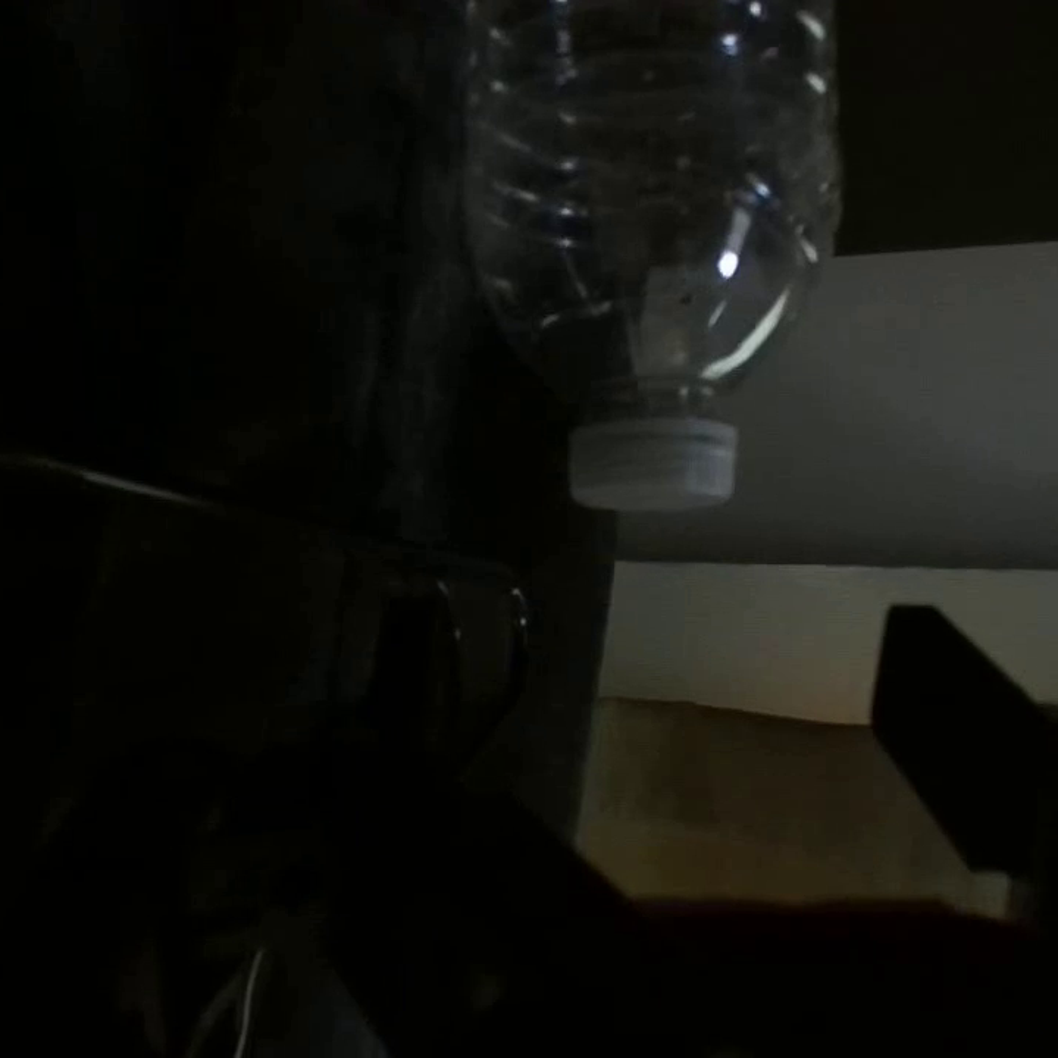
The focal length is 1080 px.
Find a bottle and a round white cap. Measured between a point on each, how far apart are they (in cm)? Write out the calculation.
Bottle: at (656, 166), depth: about 16.4 cm
Round white cap: at (648, 465), depth: about 16.8 cm
Gap in the image plane: about 4.5 cm
Depth gap = 16.8 - 16.4 = 0.4 cm
Straight-line distance = sqrt(gap in the image plane^2 + depth gap^2) = sqrt(4.5^2 + 0.4^2) = 4.5 cm
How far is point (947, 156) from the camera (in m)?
0.467
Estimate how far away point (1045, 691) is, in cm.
68.1
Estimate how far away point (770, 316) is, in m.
0.171
